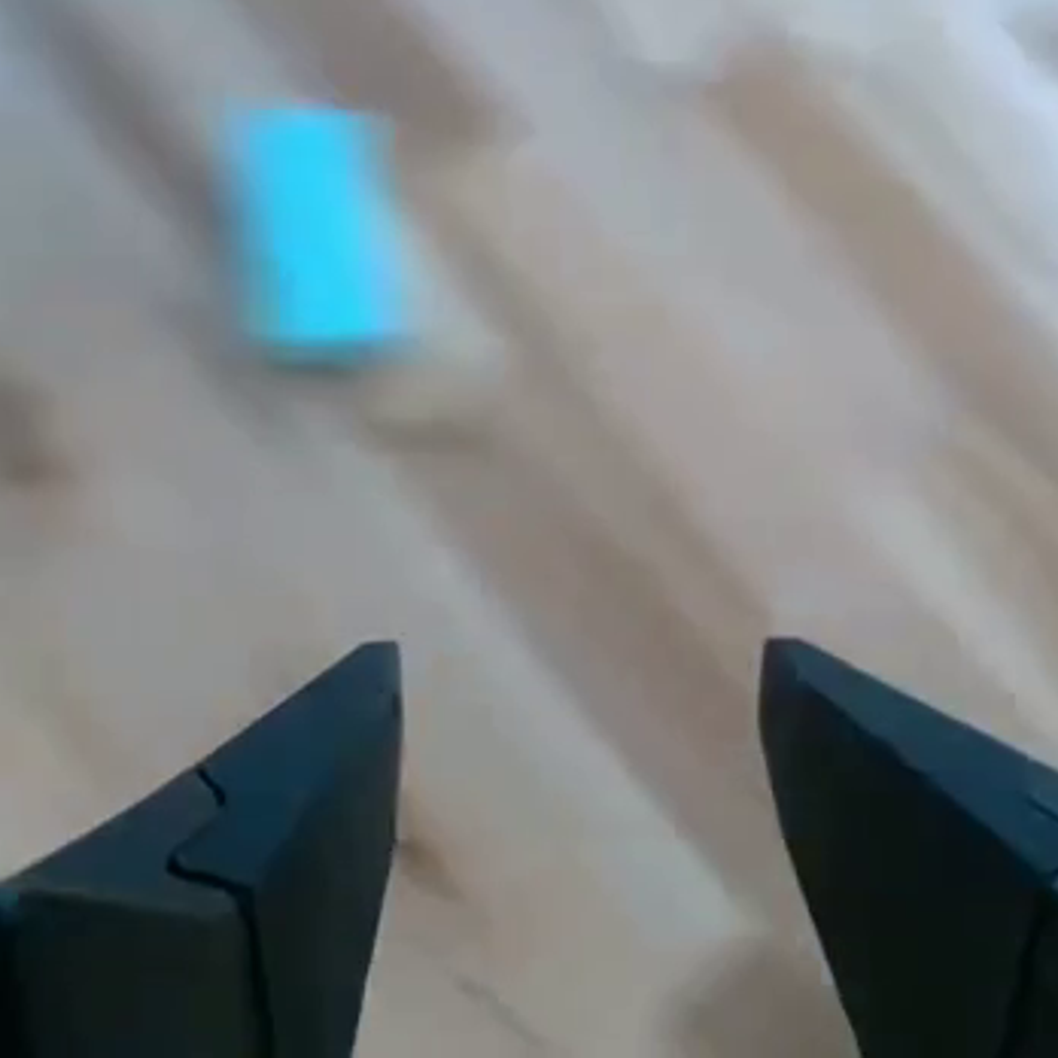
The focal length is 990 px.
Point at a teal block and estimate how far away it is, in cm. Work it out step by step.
Pixel: (308, 174)
Edges: (303, 108), (327, 363)
Apparent size = √((327 − 303)² + (363 − 108)²) = 256 px
Physical size ≈ 6.4 cm
Depth = focal length × physical size ÷ apparent size = 990 × 6.4 ÷ 256 = 24.8 cm
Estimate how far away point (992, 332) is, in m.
0.267
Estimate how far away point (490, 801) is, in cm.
23.2
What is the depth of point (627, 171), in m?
0.265
